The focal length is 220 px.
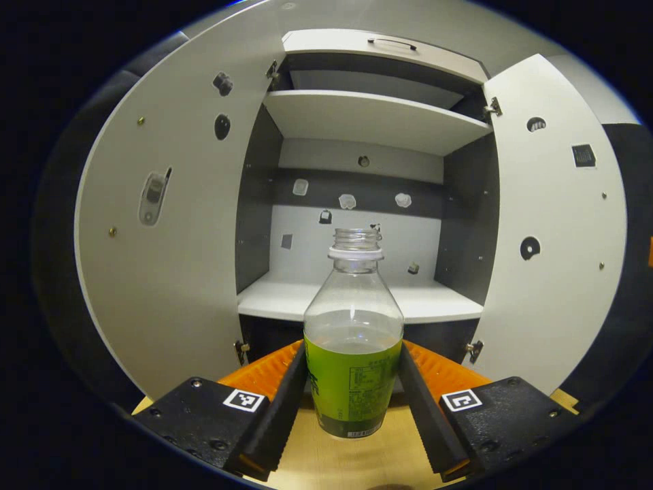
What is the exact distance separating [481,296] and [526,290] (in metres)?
0.13

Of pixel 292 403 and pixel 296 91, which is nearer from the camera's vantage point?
pixel 292 403

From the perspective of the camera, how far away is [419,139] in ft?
1.52

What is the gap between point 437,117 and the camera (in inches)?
13.27

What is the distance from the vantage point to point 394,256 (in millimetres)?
576

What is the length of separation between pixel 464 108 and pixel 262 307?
704mm

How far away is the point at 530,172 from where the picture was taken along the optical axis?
20.5cm

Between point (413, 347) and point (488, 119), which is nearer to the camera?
point (413, 347)

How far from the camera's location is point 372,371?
101mm

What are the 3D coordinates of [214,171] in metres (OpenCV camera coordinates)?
(-0.141, -0.102, 0.230)

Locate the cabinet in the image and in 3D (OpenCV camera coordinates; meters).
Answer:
[368, 122], at (0.088, -0.325, 0.427)

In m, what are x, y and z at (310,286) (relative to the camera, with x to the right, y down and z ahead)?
(-0.037, 0.104, 0.478)

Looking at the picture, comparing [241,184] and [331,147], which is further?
[331,147]

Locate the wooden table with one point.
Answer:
(354, 463)

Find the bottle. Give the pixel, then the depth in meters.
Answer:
[354,341], 0.103 meters

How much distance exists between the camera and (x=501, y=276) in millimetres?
277

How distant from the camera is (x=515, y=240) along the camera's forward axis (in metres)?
0.25

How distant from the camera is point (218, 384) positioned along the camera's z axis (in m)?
0.07

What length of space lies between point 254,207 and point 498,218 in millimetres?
480

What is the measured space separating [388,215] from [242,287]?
1.364 feet
